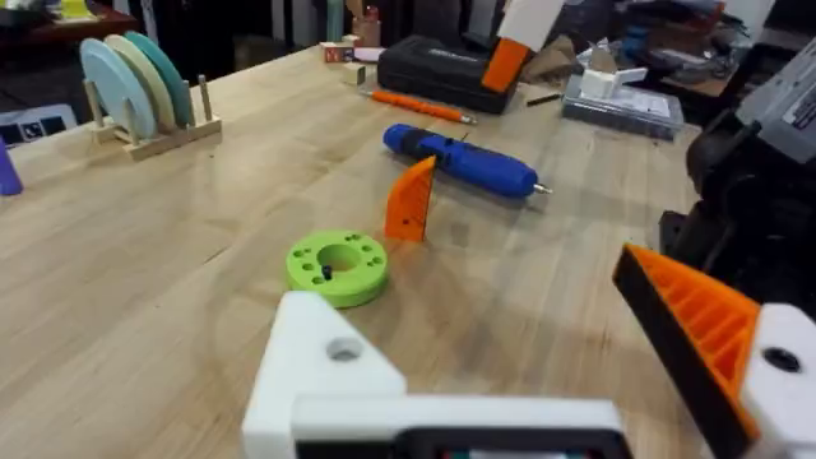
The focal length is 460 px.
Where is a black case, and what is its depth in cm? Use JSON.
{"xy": [435, 72], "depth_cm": 76.5}
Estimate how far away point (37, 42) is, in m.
1.223
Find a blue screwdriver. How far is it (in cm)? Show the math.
Pixel: (486, 167)
Endpoints: (385, 131), (551, 193)
Span in the image = √((551 - 385)² + (193 - 131)²) = 177 px
True span ≈ 22.3 cm
Depth = focal length · true span / span in the image = 460 · 22.3 / 177 = 58.0 cm
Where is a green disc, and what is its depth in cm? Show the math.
Pixel: (347, 250)
Endpoints: (287, 269), (386, 269)
Span in the image = 386 - 287 = 99 px
True span ≈ 8.3 cm
Depth = focal length · true span / span in the image = 460 · 8.3 / 99 = 38.6 cm
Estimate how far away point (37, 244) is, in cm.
40.7
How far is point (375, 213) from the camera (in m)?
0.503
